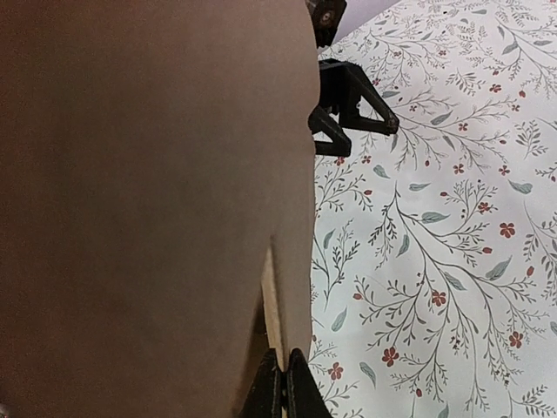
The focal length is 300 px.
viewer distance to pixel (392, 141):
38 cm.
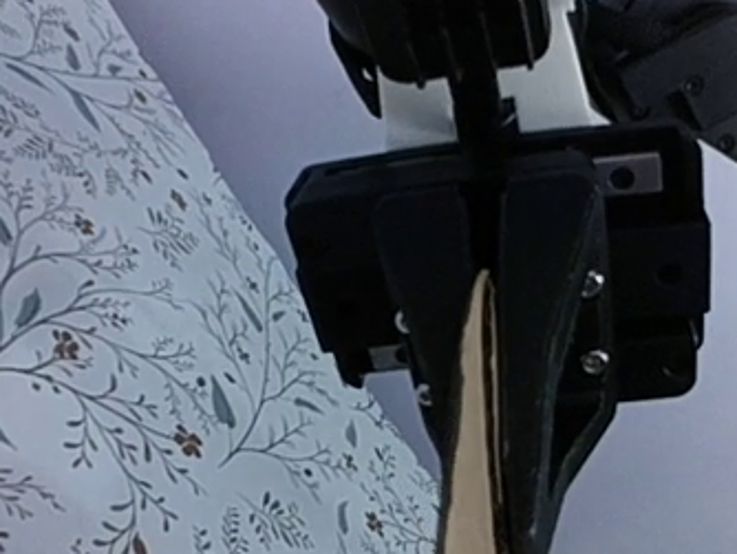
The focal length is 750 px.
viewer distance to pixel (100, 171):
43 cm.
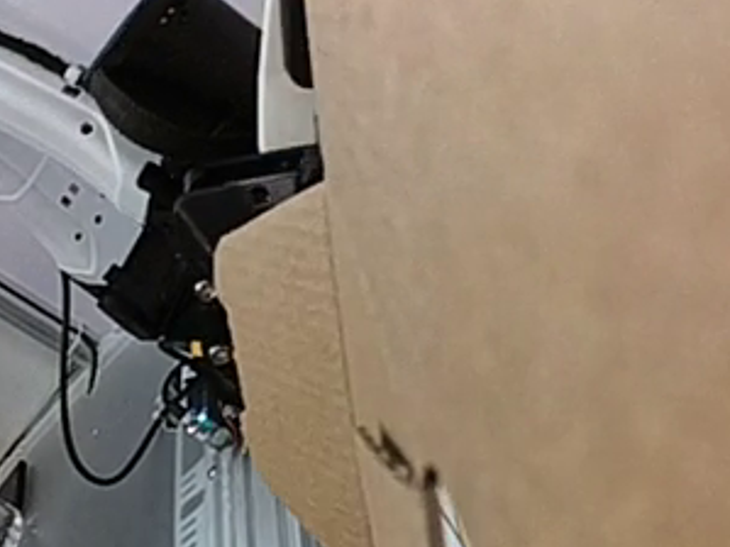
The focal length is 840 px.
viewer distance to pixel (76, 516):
74 cm.
